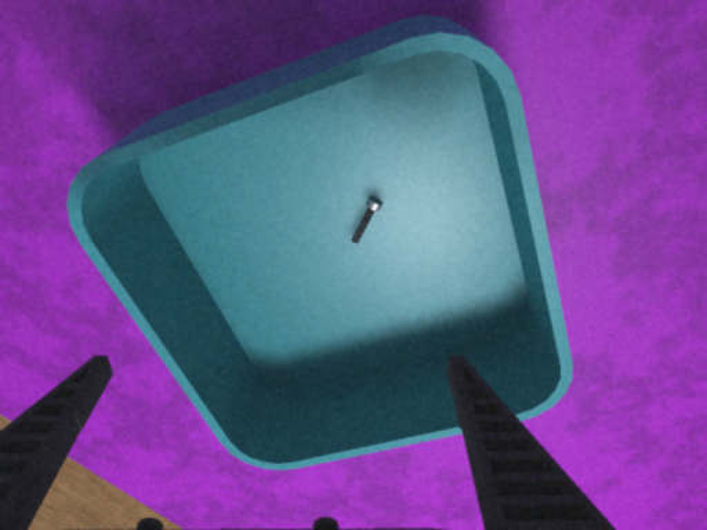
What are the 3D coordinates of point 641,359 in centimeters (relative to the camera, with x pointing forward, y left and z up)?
(29.9, -16.7, -5.5)

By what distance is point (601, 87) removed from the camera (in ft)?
0.73

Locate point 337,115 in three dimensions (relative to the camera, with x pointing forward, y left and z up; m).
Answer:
(0.231, 0.007, 0.067)

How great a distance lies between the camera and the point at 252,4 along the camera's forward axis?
0.696ft

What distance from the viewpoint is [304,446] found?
273 millimetres

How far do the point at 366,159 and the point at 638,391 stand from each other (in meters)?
0.22

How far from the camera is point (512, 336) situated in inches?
11.17

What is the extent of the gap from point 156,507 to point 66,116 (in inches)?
11.59

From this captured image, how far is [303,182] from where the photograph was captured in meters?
0.25

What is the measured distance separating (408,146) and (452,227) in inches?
1.86

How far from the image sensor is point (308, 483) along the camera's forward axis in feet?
1.21

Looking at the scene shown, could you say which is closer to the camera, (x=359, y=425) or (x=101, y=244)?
(x=101, y=244)

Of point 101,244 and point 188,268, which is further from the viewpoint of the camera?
point 188,268

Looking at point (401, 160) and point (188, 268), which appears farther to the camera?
point (188, 268)

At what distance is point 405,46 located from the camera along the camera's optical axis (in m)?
0.16

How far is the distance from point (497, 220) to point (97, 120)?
0.643 ft

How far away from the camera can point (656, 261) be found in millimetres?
266

